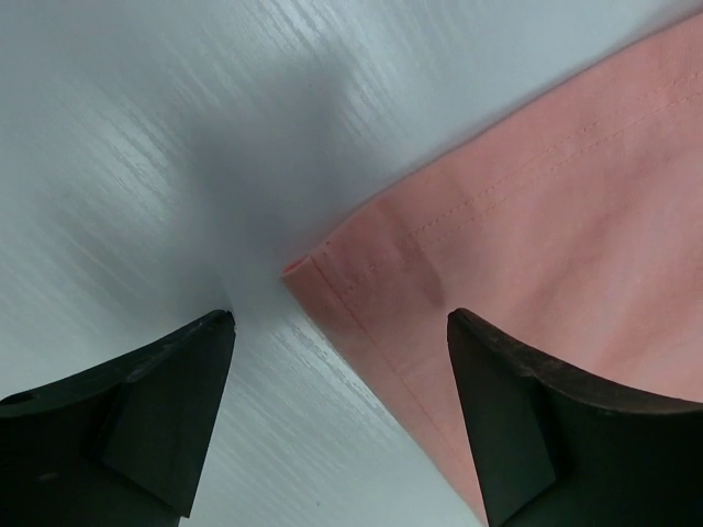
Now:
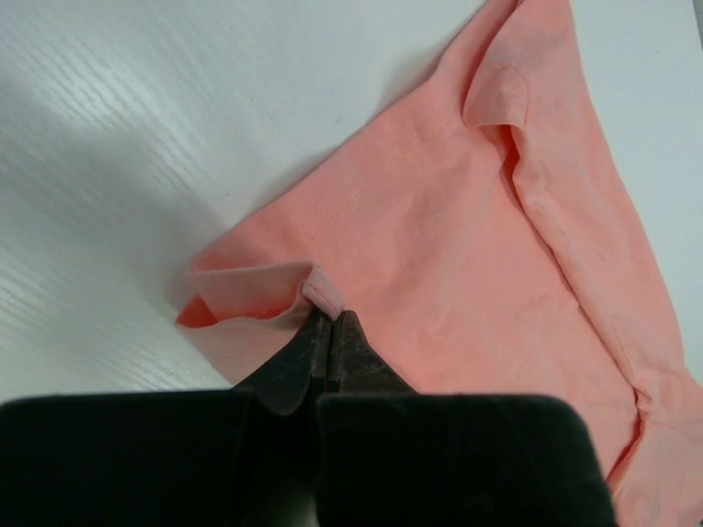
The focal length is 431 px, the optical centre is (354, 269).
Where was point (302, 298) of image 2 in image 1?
moved
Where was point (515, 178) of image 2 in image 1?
out of view
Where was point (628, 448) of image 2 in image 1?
out of view
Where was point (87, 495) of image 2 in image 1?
on the gripper
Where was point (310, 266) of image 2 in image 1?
moved
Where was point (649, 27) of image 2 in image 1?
out of view
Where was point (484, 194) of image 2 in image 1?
out of view
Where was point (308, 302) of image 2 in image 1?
moved
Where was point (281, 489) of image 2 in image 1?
on the gripper
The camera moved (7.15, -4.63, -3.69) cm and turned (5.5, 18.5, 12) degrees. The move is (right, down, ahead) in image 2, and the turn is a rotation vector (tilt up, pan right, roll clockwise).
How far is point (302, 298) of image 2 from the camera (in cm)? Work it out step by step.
In image 1: it moved, so can't triangulate
Estimated depth ≈ 14.7 cm
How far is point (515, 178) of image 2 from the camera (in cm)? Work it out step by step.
In image 1: out of view, so can't triangulate
Estimated depth ≈ 25.4 cm
